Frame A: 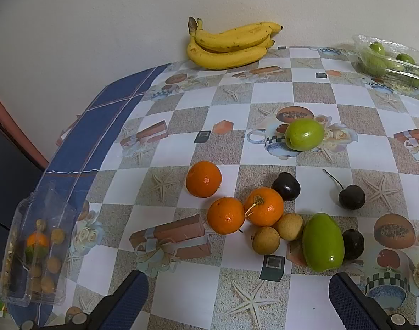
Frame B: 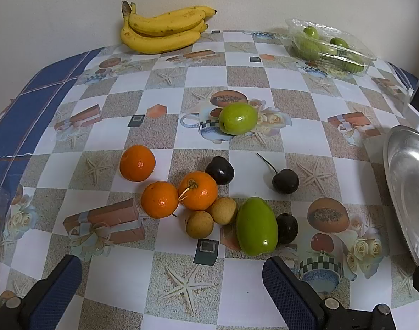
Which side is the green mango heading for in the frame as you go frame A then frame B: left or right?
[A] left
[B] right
[A] left

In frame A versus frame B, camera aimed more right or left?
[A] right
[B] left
[B] left

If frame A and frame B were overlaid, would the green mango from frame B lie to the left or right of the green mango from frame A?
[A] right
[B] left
[B] left

